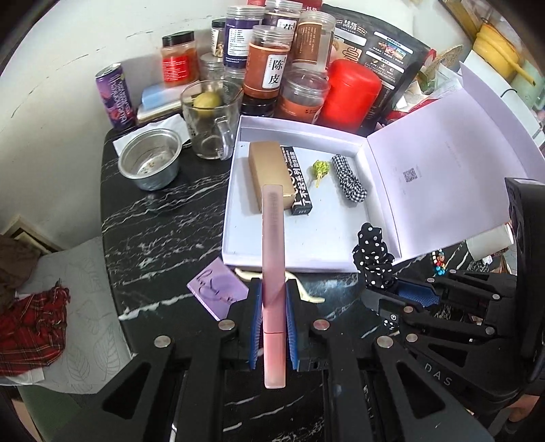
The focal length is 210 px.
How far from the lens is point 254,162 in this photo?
276 mm

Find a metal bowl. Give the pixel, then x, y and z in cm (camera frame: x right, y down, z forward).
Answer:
[150,163], at (-20.0, -10.9, 29.0)

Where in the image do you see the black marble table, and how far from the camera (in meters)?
(153, 221), 0.260 meters

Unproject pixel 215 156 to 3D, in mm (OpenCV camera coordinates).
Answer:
(-89, -116, 307)

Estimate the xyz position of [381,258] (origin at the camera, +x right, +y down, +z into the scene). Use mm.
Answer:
(81, 22, 140)

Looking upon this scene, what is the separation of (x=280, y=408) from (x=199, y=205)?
0.964 feet

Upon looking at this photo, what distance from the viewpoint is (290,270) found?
0.254 metres

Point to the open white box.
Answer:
(232,218)

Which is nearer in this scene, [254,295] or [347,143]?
[254,295]

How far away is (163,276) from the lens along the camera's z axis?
0.767 feet

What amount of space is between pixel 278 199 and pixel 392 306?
11.0 cm

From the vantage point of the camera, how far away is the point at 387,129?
0.287 metres

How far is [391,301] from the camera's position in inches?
4.99

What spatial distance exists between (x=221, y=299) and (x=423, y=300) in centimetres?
20.0

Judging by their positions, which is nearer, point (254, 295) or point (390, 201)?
point (254, 295)

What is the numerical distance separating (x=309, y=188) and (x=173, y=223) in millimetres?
208

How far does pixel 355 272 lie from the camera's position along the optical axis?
279 mm

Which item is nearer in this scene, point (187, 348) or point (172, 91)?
point (187, 348)

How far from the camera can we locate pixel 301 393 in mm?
200

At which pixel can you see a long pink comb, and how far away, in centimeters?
(273, 245), 12.5 centimeters

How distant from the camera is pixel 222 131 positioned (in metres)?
0.232
